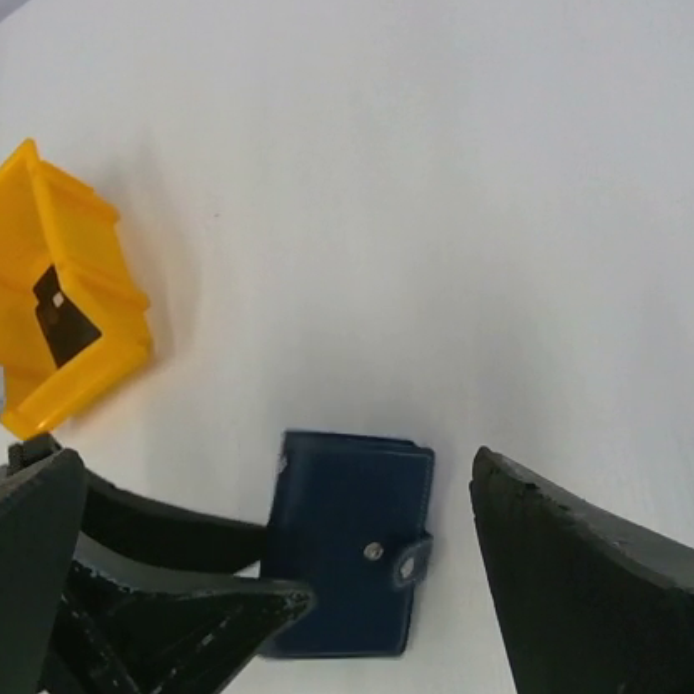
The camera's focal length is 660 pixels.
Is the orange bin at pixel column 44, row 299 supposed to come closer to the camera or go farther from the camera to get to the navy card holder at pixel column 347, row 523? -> Closer
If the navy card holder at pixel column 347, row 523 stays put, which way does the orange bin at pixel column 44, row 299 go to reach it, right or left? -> Right
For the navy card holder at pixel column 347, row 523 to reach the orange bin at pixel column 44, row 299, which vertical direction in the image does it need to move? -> Up
